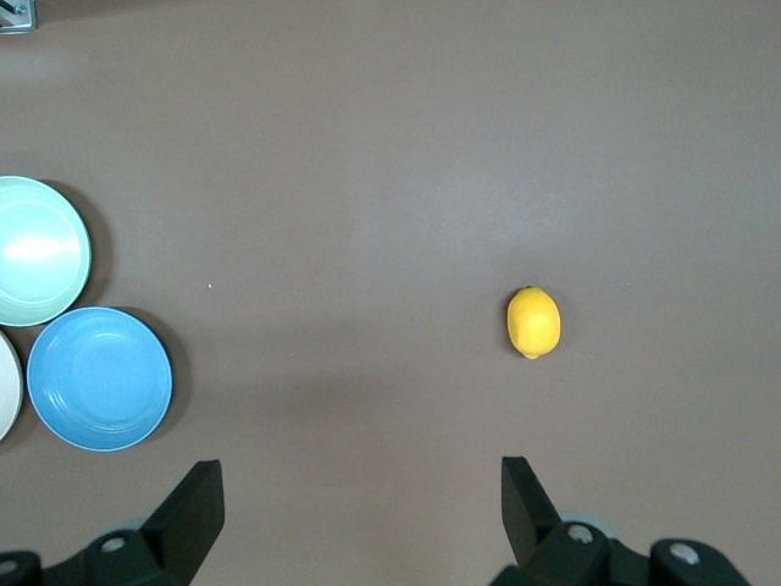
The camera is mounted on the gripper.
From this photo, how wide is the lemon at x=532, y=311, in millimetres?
Around 61mm across.
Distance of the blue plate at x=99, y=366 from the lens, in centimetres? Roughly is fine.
It's 64cm away.
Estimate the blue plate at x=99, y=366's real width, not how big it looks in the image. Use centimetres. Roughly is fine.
The blue plate at x=99, y=366: about 19cm.
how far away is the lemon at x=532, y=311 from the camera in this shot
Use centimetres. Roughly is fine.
Its depth is about 58cm.
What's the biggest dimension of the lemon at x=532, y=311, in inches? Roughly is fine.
3in.
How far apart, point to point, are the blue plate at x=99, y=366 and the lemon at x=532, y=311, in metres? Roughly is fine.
approx 0.58m
